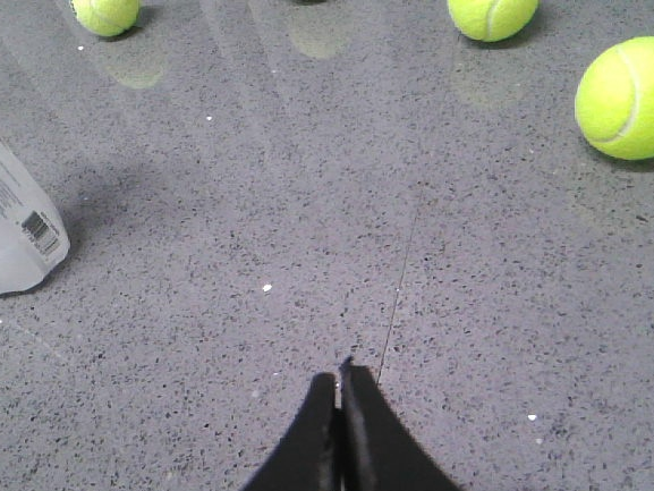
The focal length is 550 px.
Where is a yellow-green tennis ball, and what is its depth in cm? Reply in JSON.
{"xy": [636, 99], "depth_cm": 29.3}
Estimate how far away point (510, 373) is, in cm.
26.1
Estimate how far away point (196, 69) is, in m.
0.539
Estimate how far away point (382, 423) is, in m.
0.090
